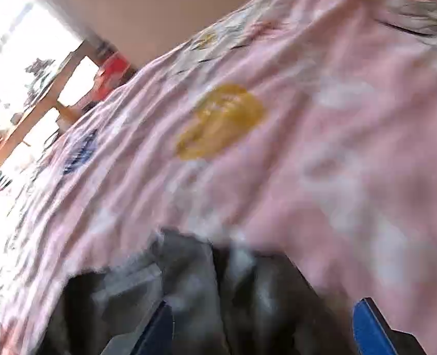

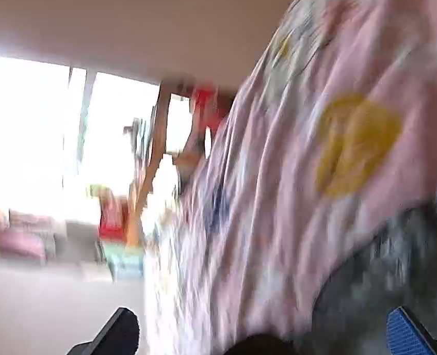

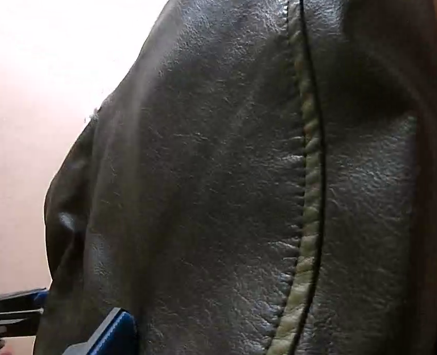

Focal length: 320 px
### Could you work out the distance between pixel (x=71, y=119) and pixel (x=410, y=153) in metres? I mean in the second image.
Around 2.521 meters, point to point.

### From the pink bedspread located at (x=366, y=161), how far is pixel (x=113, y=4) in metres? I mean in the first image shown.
roughly 1.318 meters

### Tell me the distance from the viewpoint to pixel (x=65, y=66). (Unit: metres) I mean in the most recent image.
1.504 meters.

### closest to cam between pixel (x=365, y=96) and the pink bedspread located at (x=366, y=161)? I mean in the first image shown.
Going with the pink bedspread located at (x=366, y=161).

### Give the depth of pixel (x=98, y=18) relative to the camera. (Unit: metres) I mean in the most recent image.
Around 1.562 meters.

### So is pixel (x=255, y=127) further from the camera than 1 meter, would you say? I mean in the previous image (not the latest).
No

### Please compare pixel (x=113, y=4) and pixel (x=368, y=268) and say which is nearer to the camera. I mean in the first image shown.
Looks like pixel (x=368, y=268).

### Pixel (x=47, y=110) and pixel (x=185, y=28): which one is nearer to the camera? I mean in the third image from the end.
Looks like pixel (x=185, y=28).

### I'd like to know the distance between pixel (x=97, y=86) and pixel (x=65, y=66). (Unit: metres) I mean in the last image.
My estimate is 0.219 meters.

